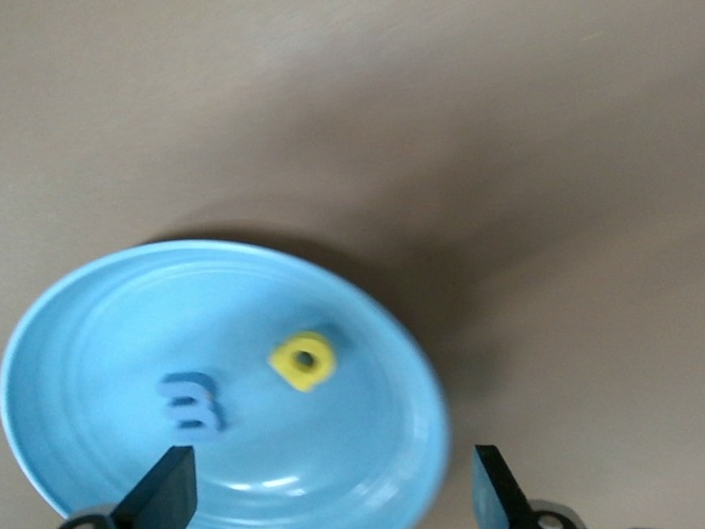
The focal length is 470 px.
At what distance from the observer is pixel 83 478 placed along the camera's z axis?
0.233 metres

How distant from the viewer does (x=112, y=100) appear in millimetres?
183

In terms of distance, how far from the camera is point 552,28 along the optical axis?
6.63 inches

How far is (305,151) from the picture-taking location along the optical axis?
18.7 centimetres

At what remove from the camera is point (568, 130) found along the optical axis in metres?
0.181

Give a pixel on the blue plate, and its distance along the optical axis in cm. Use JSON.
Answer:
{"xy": [84, 334], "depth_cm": 21.0}

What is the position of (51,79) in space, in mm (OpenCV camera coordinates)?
(-113, -70, 181)

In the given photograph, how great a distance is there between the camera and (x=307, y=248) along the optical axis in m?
0.202

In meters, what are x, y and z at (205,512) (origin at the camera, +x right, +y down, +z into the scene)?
(-0.079, 0.134, 0.250)

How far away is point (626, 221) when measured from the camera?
0.633ft

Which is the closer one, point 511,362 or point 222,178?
point 222,178

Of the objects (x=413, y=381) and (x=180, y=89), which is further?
(x=413, y=381)

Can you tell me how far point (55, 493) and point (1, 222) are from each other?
0.131 meters

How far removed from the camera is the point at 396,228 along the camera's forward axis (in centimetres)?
19.8

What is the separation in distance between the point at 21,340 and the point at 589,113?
0.801ft

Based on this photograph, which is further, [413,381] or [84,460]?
[84,460]

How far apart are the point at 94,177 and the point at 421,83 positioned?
13.6 centimetres

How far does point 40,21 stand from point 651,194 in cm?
24.2
